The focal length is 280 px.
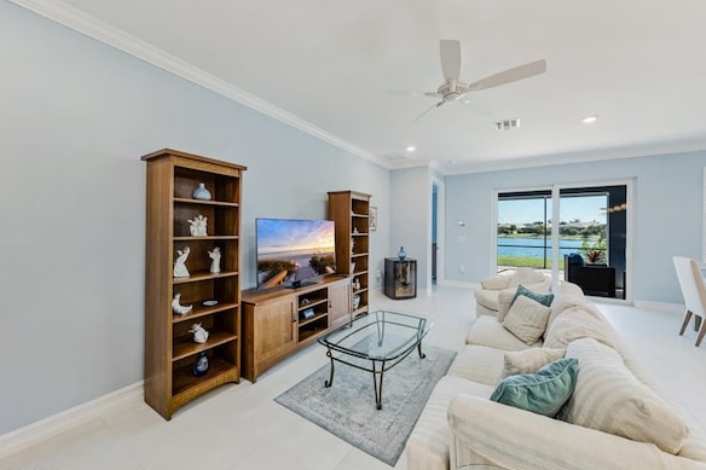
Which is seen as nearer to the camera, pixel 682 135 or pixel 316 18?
pixel 316 18

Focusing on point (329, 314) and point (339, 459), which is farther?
point (329, 314)

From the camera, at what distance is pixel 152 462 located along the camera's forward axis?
170 centimetres

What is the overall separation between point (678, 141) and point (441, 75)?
459cm

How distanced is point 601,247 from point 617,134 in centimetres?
222

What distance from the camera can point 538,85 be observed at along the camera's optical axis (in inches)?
103

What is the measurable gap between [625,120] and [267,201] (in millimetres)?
4541

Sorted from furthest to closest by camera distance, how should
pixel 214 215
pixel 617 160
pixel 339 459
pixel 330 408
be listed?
pixel 617 160 → pixel 214 215 → pixel 330 408 → pixel 339 459

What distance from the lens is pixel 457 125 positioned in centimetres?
369

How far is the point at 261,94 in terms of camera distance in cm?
298

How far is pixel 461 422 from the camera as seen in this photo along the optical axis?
42.8 inches

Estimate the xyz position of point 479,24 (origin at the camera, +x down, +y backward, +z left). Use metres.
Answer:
(-1.43, -1.86, -0.86)

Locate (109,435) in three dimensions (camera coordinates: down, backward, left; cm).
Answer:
(130, -192, 157)

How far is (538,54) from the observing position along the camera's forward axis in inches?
84.8

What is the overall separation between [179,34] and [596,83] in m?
3.61

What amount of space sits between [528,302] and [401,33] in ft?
7.96

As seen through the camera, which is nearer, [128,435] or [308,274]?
[128,435]

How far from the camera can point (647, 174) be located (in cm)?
455

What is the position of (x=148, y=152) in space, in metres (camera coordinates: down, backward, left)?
(-0.66, -2.32, 1.64)

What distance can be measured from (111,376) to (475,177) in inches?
250

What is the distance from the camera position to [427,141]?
4.42 m

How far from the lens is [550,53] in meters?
2.14

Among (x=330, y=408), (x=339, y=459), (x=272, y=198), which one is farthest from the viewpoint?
(x=272, y=198)
